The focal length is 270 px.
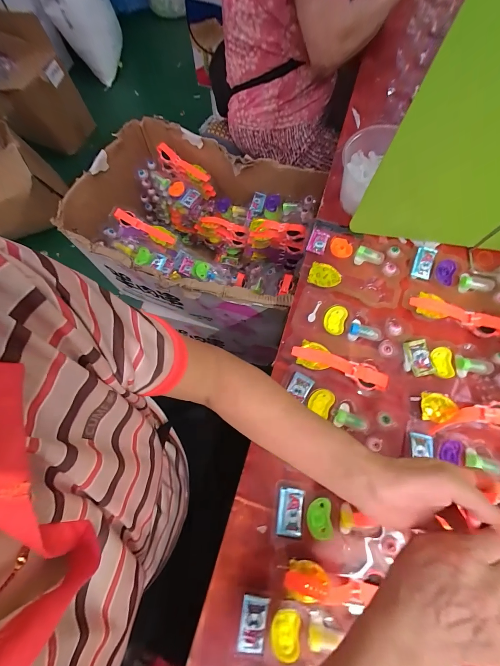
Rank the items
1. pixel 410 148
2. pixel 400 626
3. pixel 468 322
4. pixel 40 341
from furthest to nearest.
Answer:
pixel 468 322, pixel 410 148, pixel 400 626, pixel 40 341

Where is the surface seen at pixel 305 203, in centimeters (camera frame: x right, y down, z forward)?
(13.5, -32.0, 66.9)

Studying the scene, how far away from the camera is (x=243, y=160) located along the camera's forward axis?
0.657 meters

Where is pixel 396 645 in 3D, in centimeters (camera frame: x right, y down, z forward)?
(11.6, 24.9, 21.6)

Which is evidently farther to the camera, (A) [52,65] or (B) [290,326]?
(A) [52,65]

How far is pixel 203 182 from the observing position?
0.737 meters

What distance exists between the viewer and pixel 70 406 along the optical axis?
18.7 cm

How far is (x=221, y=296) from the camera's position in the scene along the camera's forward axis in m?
0.527

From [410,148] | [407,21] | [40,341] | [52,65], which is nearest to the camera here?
[40,341]

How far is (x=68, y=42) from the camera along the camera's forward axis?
146.8cm

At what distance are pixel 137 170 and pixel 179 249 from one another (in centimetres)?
22.5

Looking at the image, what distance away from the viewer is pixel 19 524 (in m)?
0.139

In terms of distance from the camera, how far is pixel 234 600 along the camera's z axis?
0.335 m

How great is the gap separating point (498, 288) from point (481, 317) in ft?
0.219

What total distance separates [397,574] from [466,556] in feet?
0.193

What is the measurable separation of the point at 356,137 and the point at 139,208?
23.63 inches

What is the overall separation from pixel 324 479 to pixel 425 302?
1.098 ft

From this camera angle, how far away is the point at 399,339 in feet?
1.372

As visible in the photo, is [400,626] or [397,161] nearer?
[400,626]

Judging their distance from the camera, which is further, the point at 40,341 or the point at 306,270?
the point at 306,270

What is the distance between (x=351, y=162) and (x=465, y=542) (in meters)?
0.539

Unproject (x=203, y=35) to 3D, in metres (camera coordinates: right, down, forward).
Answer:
(-0.193, -1.223, 1.119)

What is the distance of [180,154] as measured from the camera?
72.3 centimetres
